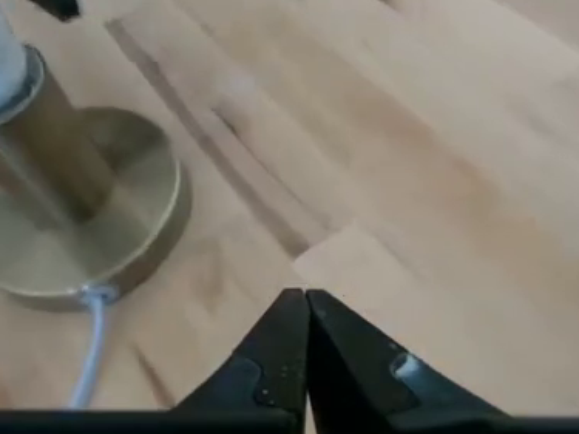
| Euclidean distance the spot at x=173, y=17 to the spot at x=491, y=166 (centimetres) | 18.4 |
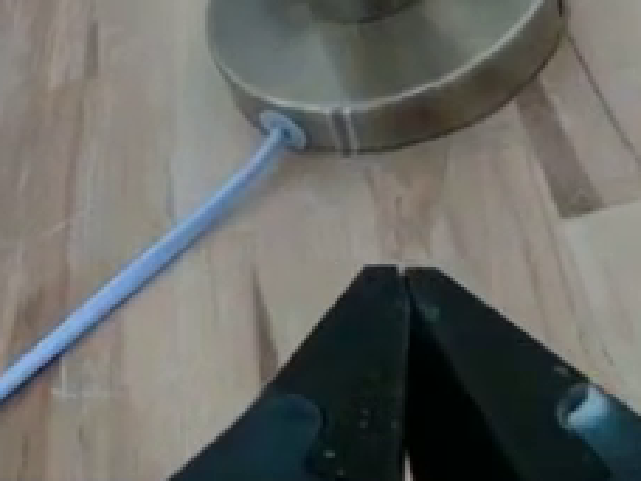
| Euclidean distance the spot at x=316, y=181 to the spot at x=71, y=9 (centimetres) | 12.6 |
